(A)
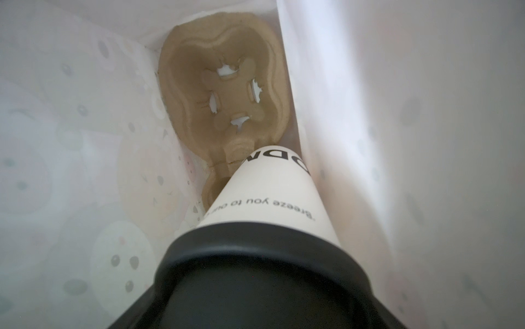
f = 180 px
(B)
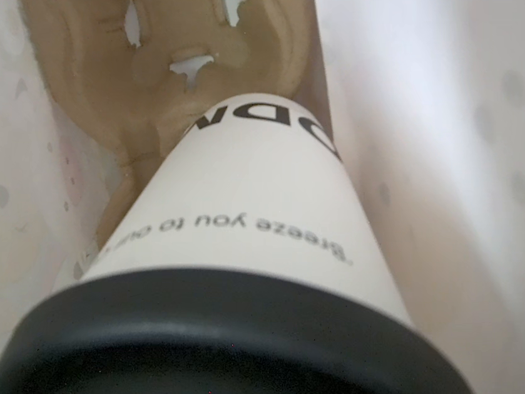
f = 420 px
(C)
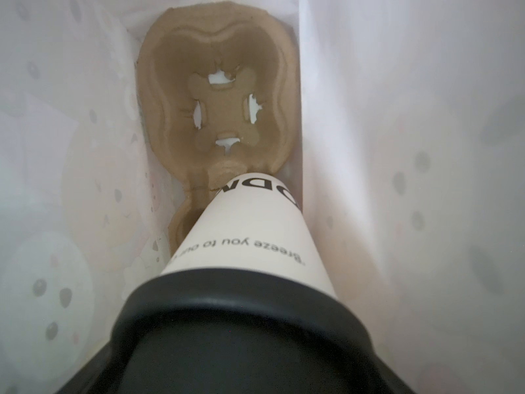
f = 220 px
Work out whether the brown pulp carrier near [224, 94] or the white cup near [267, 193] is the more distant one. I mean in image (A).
The brown pulp carrier.
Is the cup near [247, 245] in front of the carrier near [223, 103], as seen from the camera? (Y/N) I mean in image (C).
Y.
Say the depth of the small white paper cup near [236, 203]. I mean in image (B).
3 inches.
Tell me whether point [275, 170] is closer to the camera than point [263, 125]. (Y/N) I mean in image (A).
Y.
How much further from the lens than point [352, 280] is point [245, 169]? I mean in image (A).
2 inches.
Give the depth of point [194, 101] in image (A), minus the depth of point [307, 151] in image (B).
3 inches.
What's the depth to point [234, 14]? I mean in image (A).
6 inches.
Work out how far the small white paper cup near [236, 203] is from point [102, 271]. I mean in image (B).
1 inch.
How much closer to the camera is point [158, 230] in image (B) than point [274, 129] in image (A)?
4 inches.
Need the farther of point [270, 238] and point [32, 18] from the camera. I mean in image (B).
Point [32, 18].
